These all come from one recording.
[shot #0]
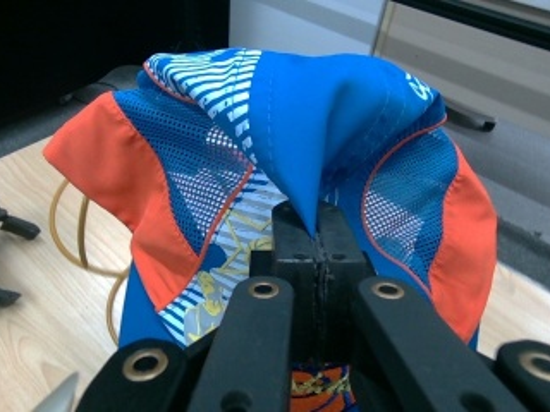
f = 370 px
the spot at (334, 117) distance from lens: 10.9 centimeters
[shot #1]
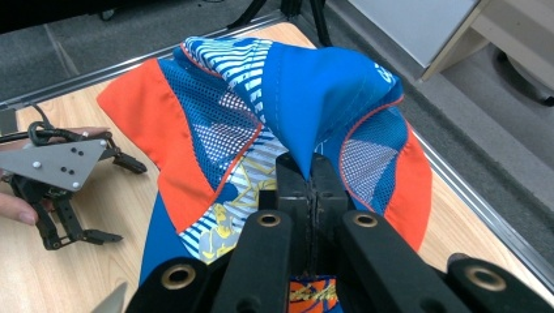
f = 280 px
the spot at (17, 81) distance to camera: 119.7 centimeters
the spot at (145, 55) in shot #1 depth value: 134.1 centimeters
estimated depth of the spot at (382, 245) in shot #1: 6.2 centimeters
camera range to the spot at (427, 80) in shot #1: 145.4 centimeters
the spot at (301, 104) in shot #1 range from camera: 10.0 centimeters
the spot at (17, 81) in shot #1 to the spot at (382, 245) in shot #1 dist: 163.0 centimeters
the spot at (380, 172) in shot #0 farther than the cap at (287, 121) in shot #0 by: 2.7 centimeters
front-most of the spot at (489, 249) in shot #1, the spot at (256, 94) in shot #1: The spot at (256, 94) in shot #1
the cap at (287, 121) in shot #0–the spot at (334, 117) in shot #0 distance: 1.4 centimeters
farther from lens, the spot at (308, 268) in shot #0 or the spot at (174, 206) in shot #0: The spot at (174, 206) in shot #0
